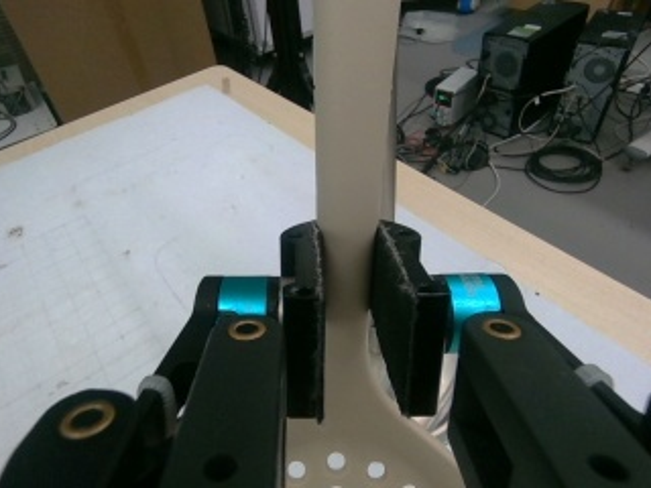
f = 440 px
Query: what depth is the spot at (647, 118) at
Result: 161.6cm.
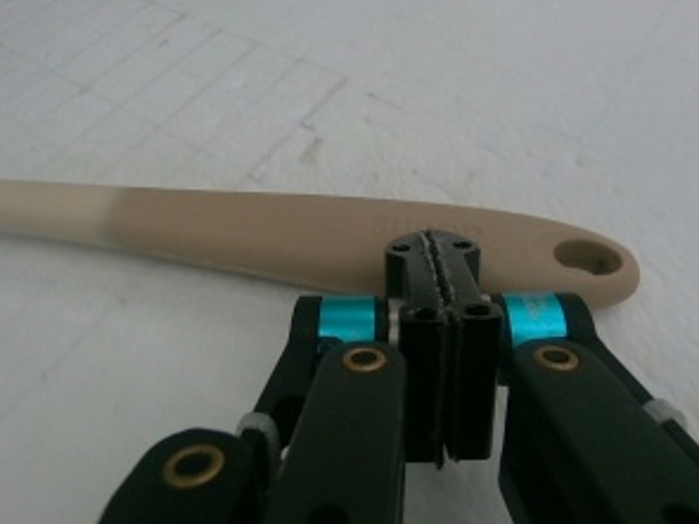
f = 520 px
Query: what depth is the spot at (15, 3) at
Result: 21.6cm.
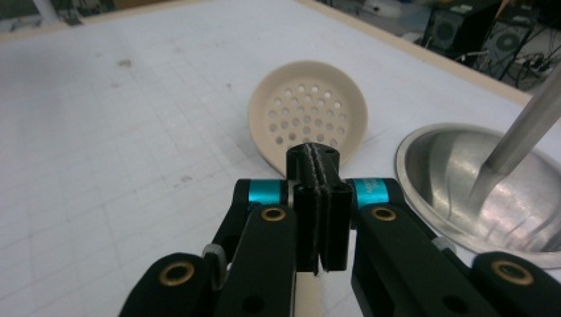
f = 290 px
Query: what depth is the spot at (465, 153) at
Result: 24.9cm.
